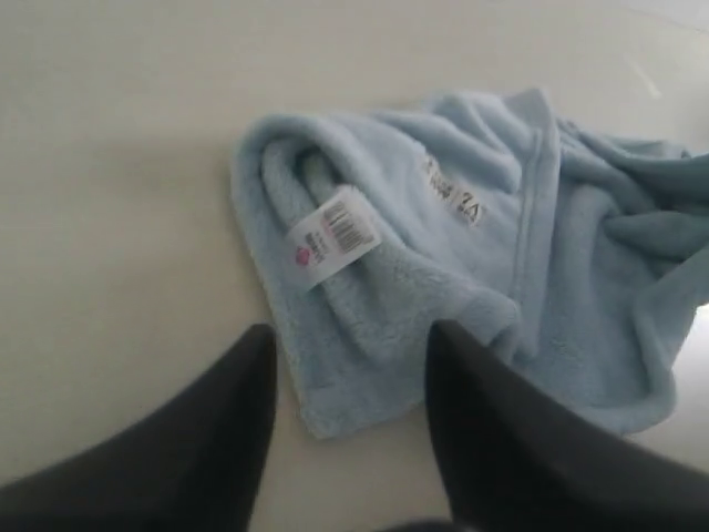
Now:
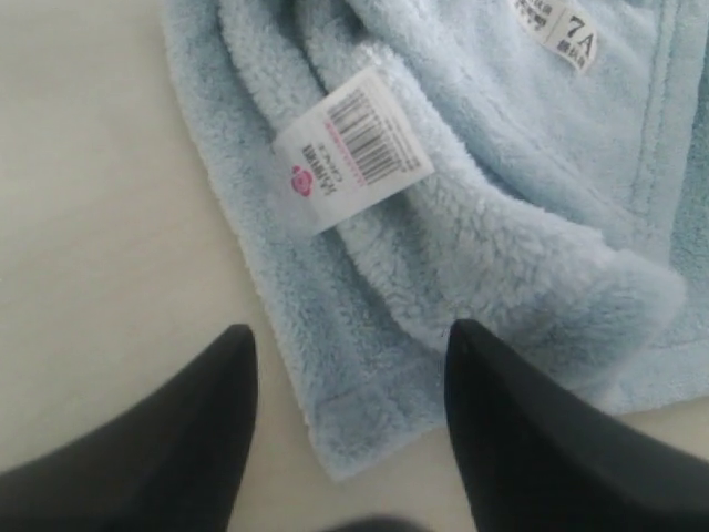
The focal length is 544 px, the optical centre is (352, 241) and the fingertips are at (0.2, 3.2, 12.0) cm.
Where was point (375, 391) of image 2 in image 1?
[343, 387]
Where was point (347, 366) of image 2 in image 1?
[326, 370]
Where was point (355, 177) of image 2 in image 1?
[336, 250]
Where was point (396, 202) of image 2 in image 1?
[360, 267]
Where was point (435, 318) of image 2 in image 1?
[384, 334]
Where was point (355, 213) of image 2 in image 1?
[335, 272]
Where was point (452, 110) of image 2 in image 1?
[392, 222]
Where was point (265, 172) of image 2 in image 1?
[281, 250]
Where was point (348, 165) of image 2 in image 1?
[332, 243]
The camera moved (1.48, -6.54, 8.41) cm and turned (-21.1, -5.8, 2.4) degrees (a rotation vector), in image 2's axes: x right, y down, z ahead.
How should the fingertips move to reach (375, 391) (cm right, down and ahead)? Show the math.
In image 1: (343, 387)
Lens distortion: small
With the camera's turn undone = (343, 387) rotated by (21.1, 5.8, -2.4) degrees = (400, 182)
Shift in y = 182 - 391 = -209 px
Pixels from centre = 182 - 241 = -59 px
Depth = (focal length * move down - pixels from centre * move ahead) / shift = (544 * (-6.54) - (-59) * 8.41) / (-209) = (-3557.76 - (-496.19)) / (-209) = -3061.57 / (-209) = 14.6 cm
Right of the camera = (x - centre x) * depth / focal length = (375 - 352) * 14.6 / 544 = 0.6 cm
Down from the camera = (y - centre y) * depth / focal length = (391 - 241) * 14.6 / 544 = 4.0 cm
Offset = (right, down, depth) - fingertips = (0.6, 4.0, 14.6) - (0.2, 3.2, 12.0) = (0.4, 0.8, 2.6) cm
Between the fingers? no
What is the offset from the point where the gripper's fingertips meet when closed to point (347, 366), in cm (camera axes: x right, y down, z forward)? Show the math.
In image 1: (326, 370)
Lens distortion: small
With the camera's turn undone = (326, 370) rotated by (21.1, 5.8, -2.4) degrees = (383, 167)
Shift in y = 167 - 366 = -199 px
Pixels from centre = 167 - 241 = -74 px
Depth = (focal length * move down - pixels from centre * move ahead) / shift = (544 * (-6.54) - (-74) * 8.41) / (-199) = (-3557.76 - (-622.34)) / (-199) = -2935.42 / (-199) = 14.8 cm
Right of the camera = (x - centre x) * depth / focal length = (347 - 352) * 14.8 / 544 = -0.1 cm
Down from the camera = (y - centre y) * depth / focal length = (366 - 241) * 14.8 / 544 = 3.4 cm
Offset = (right, down, depth) - fingertips = (-0.1, 3.4, 14.8) - (0.2, 3.2, 12.0) = (-0.3, 0.2, 2.8) cm
Between the fingers? no
